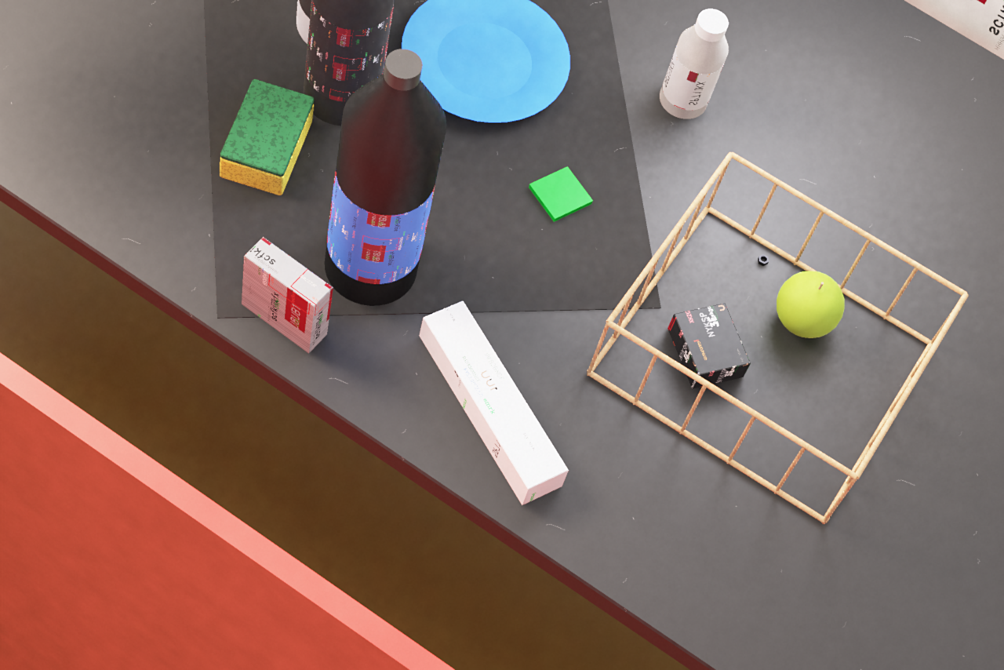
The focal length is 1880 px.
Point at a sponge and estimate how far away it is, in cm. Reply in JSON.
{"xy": [267, 136], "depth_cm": 179.2}
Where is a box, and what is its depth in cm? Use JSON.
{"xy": [709, 344], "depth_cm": 176.2}
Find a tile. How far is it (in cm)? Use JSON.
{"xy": [560, 194], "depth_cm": 184.8}
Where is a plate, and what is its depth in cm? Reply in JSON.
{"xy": [489, 56], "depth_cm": 192.2}
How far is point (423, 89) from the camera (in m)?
1.545
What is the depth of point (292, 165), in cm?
181.1
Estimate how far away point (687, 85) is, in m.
1.881
